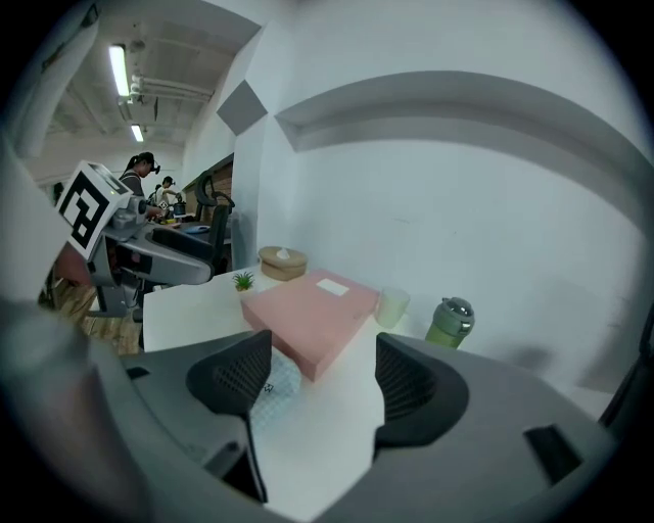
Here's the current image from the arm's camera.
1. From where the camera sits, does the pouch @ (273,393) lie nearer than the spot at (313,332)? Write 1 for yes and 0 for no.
1
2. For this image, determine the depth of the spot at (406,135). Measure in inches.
The spot at (406,135) sits about 16.3 inches away.
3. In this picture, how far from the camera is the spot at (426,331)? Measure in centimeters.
The spot at (426,331) sits about 38.1 centimeters away.
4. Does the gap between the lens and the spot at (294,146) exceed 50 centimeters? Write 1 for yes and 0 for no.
1
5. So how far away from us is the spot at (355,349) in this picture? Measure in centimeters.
Roughly 31.5 centimeters.
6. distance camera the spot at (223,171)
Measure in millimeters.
1386 millimeters from the camera.
